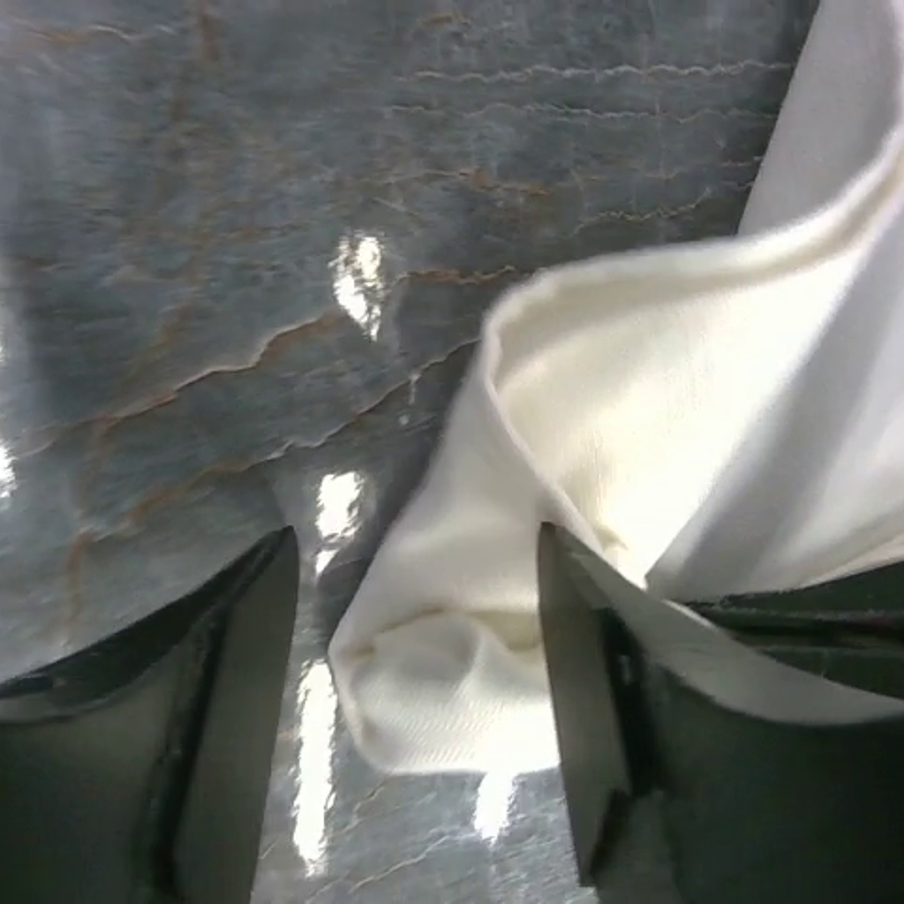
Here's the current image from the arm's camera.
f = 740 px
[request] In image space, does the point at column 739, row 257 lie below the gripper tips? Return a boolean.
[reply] False
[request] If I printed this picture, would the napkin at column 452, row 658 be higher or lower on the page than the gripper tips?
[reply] Lower
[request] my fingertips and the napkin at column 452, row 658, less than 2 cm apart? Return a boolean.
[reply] False
